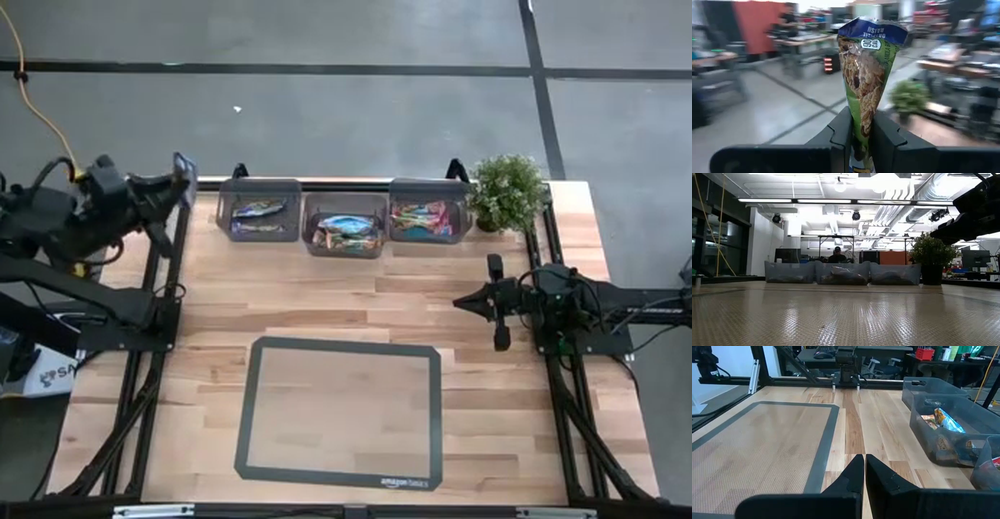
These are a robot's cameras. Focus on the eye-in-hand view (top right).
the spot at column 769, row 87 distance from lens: 133.8 in
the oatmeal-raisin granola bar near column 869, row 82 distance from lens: 3.3 in
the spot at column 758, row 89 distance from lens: 132.1 in
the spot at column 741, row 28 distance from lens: 133.0 in
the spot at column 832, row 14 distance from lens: 183.4 in
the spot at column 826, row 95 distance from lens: 121.1 in
